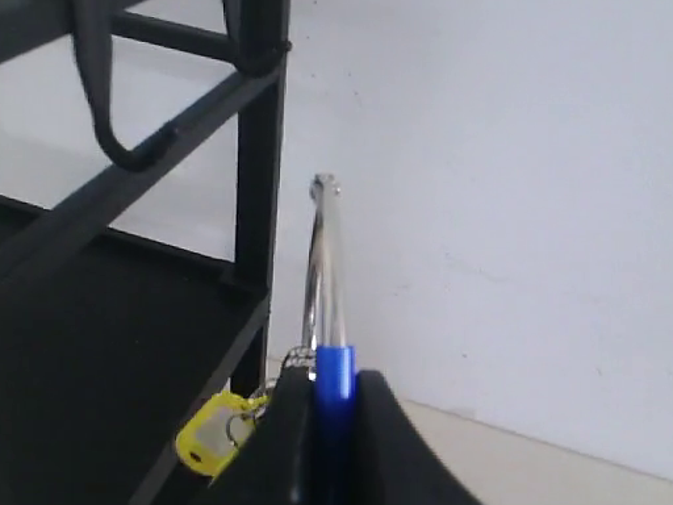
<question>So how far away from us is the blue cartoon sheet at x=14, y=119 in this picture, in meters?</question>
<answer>Not visible.</answer>
